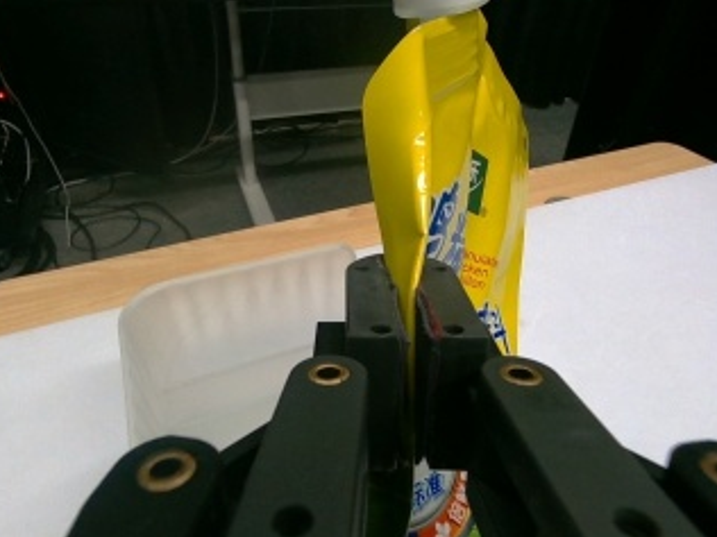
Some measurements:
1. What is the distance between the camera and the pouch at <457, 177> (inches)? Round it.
Roughly 5 inches
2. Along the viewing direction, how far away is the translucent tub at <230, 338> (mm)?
Roughly 270 millimetres
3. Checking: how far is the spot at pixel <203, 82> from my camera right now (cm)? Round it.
Roughly 169 centimetres
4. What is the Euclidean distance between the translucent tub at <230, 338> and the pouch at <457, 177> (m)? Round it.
Roughly 0.18 metres
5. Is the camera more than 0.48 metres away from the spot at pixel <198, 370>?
No
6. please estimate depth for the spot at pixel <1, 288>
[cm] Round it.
Roughly 40 centimetres
